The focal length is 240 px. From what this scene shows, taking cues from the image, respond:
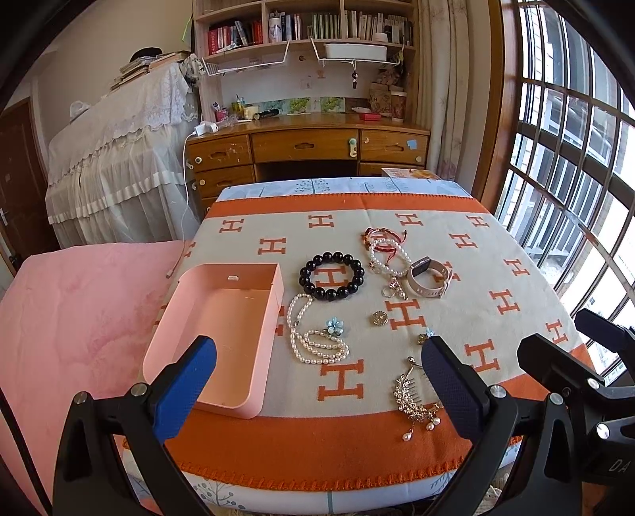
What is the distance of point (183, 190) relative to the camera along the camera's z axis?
113.6 centimetres

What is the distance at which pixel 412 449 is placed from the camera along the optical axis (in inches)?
6.67

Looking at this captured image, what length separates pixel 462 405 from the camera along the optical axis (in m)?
0.065

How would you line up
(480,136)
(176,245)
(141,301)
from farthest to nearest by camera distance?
(480,136) > (176,245) > (141,301)

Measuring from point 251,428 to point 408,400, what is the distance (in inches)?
6.21

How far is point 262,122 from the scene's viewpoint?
3.668 ft

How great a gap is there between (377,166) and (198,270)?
3.293 ft

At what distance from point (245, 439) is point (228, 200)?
502mm

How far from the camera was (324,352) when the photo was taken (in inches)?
10.16

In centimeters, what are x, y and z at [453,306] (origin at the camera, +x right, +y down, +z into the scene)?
(18.5, 4.9, 29.1)

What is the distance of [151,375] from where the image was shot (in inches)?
7.83

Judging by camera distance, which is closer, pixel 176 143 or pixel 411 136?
pixel 411 136

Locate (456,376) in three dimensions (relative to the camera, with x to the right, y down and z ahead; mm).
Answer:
(52, 40, 74)

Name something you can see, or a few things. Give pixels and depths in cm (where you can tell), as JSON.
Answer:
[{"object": "gold hair comb", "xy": [413, 397], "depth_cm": 20.9}, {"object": "pearl bracelet", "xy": [389, 258]}, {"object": "blue flower clip", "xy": [335, 326], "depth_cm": 26.6}, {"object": "pink box", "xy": [222, 337], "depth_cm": 27.1}, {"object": "black bead bracelet", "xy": [331, 276]}, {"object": "pink watch", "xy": [429, 278], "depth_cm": 33.1}]

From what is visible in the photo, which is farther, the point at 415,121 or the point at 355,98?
the point at 355,98

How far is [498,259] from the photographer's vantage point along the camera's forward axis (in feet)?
1.165

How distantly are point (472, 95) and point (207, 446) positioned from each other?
1.316 meters

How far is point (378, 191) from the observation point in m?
0.547
